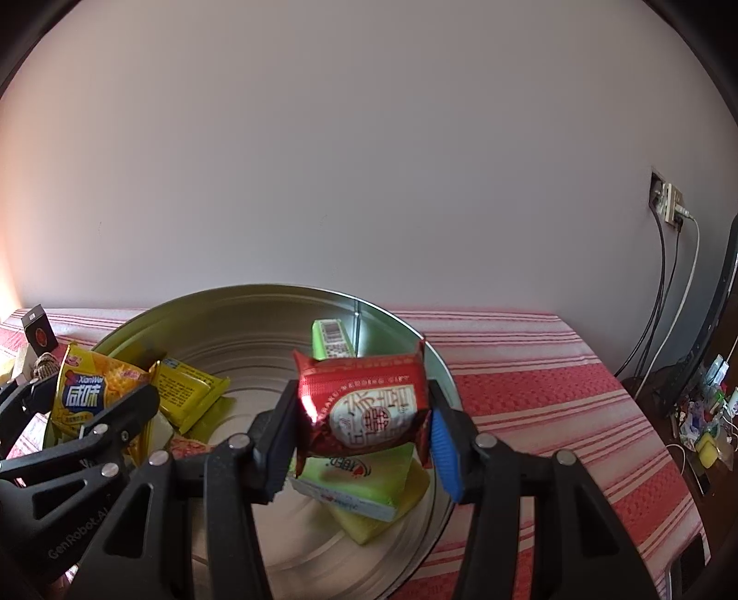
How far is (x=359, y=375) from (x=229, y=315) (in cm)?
18.9

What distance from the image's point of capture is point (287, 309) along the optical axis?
0.254 meters

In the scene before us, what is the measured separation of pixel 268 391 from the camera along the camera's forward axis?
0.731 feet

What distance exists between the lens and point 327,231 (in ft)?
1.002

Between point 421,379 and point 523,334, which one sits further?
point 523,334

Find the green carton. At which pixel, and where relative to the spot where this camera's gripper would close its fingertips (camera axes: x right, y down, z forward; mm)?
(355, 480), offset (-3, 35, -22)

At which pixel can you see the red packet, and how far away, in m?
[369,406], 0.096 m

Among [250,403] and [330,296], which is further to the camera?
[330,296]

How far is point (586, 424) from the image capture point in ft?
0.619

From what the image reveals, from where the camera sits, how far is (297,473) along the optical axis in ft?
0.335

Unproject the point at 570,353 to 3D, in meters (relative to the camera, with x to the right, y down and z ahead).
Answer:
(0.269, 0.049, 0.287)

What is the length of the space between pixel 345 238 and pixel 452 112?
0.193 metres

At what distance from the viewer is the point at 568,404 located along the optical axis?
21.4 centimetres

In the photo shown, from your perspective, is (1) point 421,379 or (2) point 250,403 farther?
(2) point 250,403

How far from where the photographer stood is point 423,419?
0.323 ft

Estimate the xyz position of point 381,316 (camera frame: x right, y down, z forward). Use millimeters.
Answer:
(16, 1, 223)

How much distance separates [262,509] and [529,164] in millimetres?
429

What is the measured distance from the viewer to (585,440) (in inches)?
6.84

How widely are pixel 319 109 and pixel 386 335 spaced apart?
0.240 m
